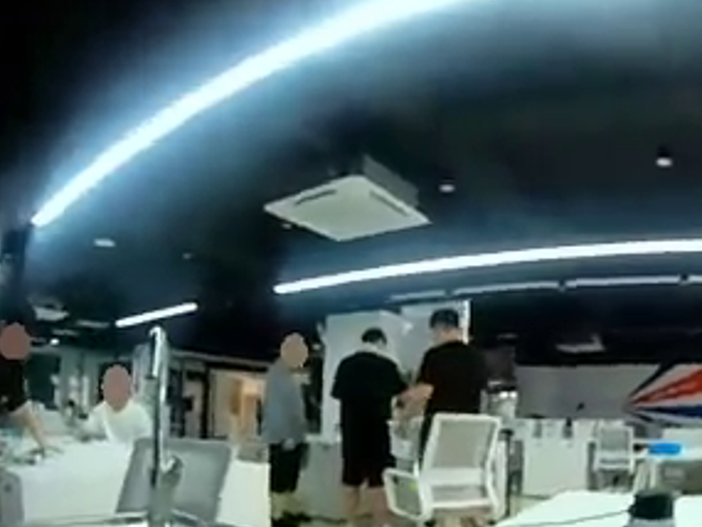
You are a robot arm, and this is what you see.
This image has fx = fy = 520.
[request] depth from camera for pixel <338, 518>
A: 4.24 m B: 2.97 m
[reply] A: 4.24 m
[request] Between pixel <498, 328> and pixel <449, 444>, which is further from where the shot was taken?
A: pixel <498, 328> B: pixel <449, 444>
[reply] A: pixel <498, 328>
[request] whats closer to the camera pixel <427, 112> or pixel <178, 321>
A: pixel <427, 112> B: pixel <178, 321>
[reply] A: pixel <427, 112>
